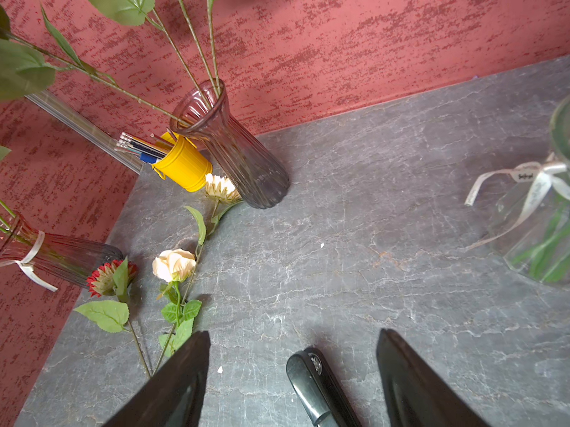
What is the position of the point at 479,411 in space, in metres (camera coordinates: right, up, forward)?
(0.195, -0.185, 0.240)

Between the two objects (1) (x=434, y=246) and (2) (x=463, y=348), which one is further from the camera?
(1) (x=434, y=246)

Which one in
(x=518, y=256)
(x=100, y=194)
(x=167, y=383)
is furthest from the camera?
(x=100, y=194)

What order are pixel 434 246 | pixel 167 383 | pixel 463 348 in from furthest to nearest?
pixel 434 246, pixel 463 348, pixel 167 383

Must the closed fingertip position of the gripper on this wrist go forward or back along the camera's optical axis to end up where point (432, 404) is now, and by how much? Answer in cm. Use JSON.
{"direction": "back", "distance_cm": 3.6}

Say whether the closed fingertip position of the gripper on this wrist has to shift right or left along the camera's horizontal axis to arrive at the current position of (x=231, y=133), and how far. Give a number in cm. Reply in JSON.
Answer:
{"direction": "left", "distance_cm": 8.2}

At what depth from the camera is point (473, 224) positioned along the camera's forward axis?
0.311 metres

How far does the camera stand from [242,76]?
0.507m

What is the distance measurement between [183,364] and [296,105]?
0.545 metres

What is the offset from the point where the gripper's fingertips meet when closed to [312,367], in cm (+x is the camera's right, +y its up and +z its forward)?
(3.0, -11.7, 18.4)

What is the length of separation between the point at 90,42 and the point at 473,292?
78.5 cm

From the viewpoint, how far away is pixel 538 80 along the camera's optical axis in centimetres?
35.2

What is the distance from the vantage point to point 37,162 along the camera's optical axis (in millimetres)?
634

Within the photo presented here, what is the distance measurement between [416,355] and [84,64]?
0.423 meters

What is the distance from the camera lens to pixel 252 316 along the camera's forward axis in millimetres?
398

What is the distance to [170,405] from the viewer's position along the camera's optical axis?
0.071 m

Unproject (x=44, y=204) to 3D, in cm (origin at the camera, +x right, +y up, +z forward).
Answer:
(-63.0, 2.3, 64.2)

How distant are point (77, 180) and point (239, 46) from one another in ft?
2.002

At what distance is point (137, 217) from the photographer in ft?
2.268

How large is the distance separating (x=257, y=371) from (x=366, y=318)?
0.570 feet

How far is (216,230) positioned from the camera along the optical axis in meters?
0.523

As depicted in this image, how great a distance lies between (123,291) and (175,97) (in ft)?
1.405

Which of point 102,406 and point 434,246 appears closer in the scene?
point 434,246

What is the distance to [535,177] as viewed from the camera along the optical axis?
0.186 metres

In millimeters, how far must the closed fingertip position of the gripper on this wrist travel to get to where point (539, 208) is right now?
234

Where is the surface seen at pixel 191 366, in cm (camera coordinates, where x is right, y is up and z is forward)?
(-3.2, -4.8, 8.3)

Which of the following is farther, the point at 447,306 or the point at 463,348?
the point at 447,306
